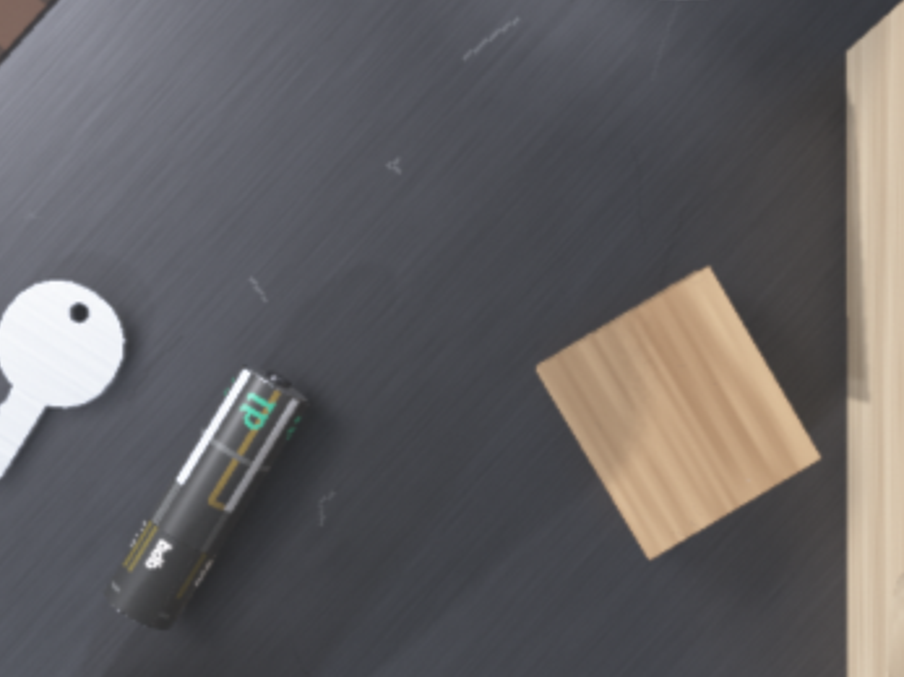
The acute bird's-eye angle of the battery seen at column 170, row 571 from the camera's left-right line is 58°.
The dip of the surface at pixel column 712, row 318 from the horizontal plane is 0°.
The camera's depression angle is 87°.
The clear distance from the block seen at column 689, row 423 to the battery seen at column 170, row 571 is 4 centimeters.
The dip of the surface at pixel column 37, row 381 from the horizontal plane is 1°.
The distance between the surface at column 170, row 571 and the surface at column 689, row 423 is 10 centimeters.
